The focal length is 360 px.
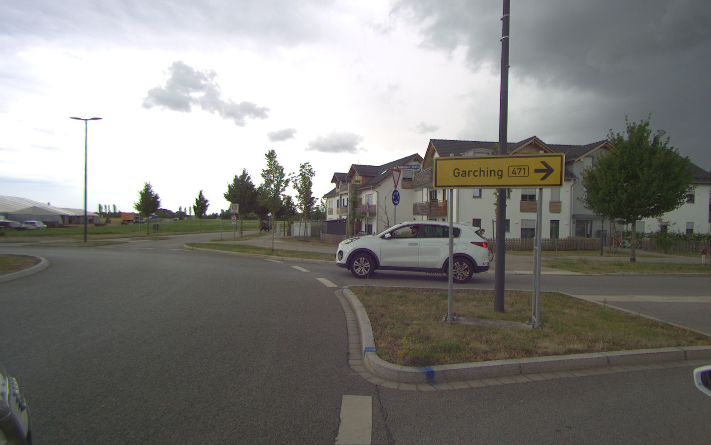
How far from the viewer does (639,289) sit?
9.03m

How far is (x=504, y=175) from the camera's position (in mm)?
5155

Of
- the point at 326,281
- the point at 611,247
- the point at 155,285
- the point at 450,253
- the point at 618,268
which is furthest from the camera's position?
the point at 611,247

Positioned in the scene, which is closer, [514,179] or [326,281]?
[514,179]

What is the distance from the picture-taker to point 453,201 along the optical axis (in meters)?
32.1

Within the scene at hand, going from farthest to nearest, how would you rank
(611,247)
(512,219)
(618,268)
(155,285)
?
(512,219), (611,247), (618,268), (155,285)

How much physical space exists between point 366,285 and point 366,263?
2.12 metres

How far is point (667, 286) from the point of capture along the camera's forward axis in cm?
975

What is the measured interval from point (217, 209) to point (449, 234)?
97.7ft

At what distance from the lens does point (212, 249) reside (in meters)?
18.9

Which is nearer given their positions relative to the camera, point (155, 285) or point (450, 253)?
point (155, 285)

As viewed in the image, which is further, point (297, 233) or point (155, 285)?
point (297, 233)

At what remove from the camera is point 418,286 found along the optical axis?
8049 millimetres

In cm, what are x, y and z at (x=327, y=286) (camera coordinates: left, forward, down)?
(69, 833, 134)

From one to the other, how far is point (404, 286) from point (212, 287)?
418 cm

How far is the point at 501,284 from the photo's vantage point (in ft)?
31.0

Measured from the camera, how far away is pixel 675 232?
1200 inches

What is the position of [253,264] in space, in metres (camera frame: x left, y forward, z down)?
(3.43, 11.92, 1.24)

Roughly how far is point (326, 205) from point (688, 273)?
54278 mm

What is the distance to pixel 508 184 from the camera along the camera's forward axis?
5196 millimetres

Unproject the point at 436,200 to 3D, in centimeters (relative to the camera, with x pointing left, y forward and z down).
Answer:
(-733, 3399, -218)

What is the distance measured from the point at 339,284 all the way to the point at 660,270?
12.3 meters

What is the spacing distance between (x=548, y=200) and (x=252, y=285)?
31949mm
